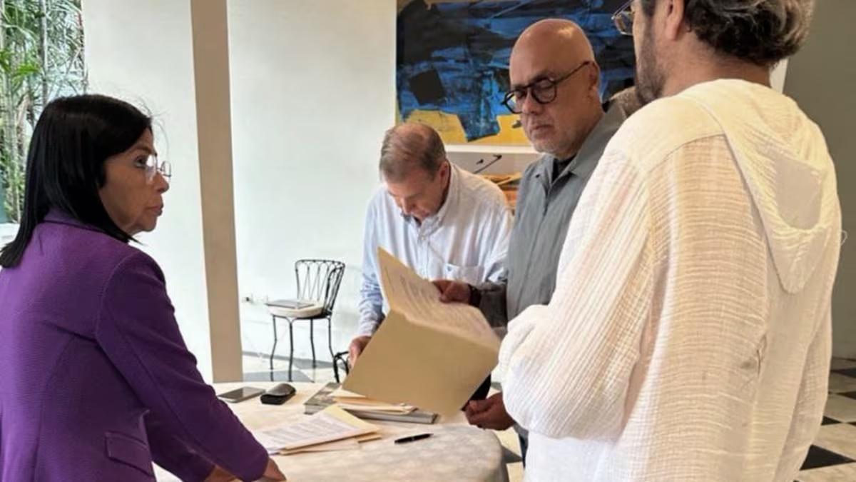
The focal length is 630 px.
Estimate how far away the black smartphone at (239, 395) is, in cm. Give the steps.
Opposite edges: (223, 400), (262, 388)
Physical span across the view ≈ 10.5 cm
Span in the image = √((262 − 223)² + (400 − 388)²) = 41 px
Depth = focal length × physical span / span in the image = 630 × 10.5 / 41 = 161.3 cm
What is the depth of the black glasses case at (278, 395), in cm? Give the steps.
Opposite edges: (262, 403), (294, 386)
Physical span across the view ≈ 8.9 cm
Span in the image = √((294 − 262)² + (403 − 386)²) = 36 px
Depth = focal length × physical span / span in the image = 630 × 8.9 / 36 = 155.8 cm
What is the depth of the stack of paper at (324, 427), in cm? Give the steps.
Opposite edges: (263, 446), (374, 424)
Physical span across the view ≈ 23.8 cm
Span in the image = √((374 − 263)² + (446 − 424)²) = 113 px
Depth = focal length × physical span / span in the image = 630 × 23.8 / 113 = 132.7 cm
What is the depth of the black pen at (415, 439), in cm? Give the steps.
Opposite edges: (394, 442), (432, 434)
Physical span across the view ≈ 8.3 cm
Span in the image = √((432 − 394)² + (442 − 434)²) = 39 px
Depth = focal length × physical span / span in the image = 630 × 8.3 / 39 = 134.1 cm
